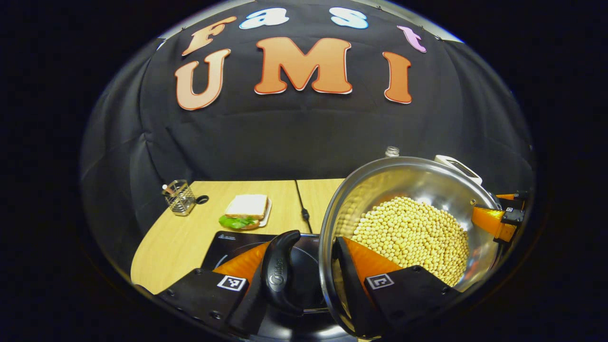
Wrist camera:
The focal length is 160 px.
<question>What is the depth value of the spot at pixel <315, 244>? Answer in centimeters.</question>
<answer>Around 27.3 centimeters</answer>
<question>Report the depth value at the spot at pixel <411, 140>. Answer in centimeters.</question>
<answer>Around 58.2 centimeters</answer>
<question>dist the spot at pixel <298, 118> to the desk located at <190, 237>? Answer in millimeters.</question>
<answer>Around 570 millimeters</answer>
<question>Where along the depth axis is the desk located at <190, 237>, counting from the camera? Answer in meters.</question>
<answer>Around 0.276 meters</answer>
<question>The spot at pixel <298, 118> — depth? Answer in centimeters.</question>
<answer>Around 52.9 centimeters</answer>
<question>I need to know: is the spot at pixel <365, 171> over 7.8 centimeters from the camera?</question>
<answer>Yes</answer>
